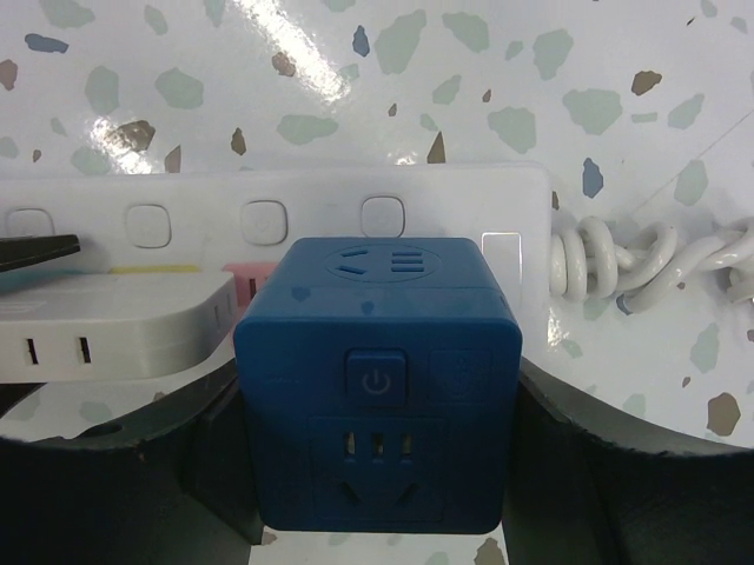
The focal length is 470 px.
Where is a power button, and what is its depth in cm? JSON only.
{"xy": [375, 373], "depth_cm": 9.3}
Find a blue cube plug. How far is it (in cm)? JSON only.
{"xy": [378, 346], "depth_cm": 9.3}
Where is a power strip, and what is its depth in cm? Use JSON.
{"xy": [85, 326], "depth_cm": 11.1}
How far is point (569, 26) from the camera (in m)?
0.18
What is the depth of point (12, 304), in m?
0.12
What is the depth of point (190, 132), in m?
0.19
